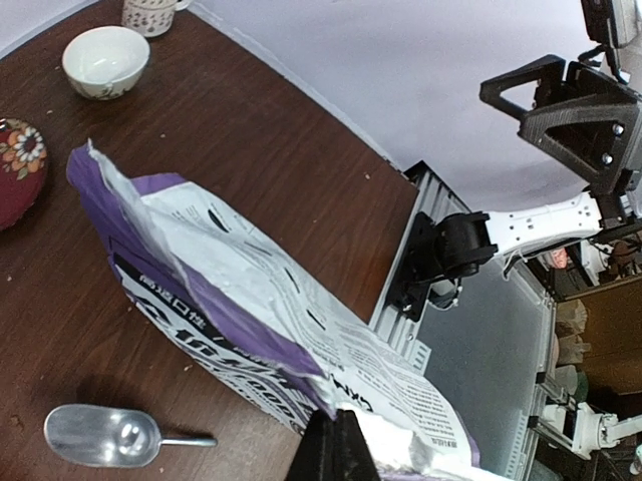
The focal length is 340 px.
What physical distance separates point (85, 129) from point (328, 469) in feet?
1.538

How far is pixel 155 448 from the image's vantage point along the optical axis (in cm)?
26.3

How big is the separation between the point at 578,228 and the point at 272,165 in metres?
0.462

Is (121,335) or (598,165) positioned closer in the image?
(598,165)

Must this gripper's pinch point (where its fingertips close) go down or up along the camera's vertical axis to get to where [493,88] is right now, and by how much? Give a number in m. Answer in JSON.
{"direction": "up", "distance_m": 0.166}

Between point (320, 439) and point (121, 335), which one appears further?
point (121, 335)

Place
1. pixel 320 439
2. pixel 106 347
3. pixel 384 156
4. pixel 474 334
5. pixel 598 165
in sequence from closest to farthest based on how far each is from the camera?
pixel 320 439 → pixel 598 165 → pixel 106 347 → pixel 474 334 → pixel 384 156

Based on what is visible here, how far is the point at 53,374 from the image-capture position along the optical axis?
0.254 metres

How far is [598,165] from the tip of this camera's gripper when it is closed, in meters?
0.211

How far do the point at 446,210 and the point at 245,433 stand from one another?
544 millimetres

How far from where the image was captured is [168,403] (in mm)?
310

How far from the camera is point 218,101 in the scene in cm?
45.9

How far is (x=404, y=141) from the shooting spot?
641 millimetres

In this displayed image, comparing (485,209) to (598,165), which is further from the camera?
(485,209)

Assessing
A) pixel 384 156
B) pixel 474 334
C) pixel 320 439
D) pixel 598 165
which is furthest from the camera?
pixel 384 156

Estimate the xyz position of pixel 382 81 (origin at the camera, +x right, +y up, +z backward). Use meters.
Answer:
(0.095, 0.304, -0.553)

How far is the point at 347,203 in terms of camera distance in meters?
0.525

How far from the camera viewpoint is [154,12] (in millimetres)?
377

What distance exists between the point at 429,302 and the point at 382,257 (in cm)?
11.7

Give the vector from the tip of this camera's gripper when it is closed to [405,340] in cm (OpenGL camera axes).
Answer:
(11.6, -8.6, -40.5)

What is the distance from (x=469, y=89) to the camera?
500 millimetres

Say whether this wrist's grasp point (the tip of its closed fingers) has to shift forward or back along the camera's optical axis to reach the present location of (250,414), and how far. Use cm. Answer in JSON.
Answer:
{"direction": "forward", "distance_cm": 26.0}

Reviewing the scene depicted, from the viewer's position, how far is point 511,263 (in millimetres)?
707

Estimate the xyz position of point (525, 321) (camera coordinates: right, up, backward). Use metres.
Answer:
(0.464, -0.169, -0.699)

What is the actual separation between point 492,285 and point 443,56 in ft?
1.521

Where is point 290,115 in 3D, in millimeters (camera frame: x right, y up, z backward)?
(-65, 221, -522)

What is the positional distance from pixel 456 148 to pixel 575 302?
248.8cm
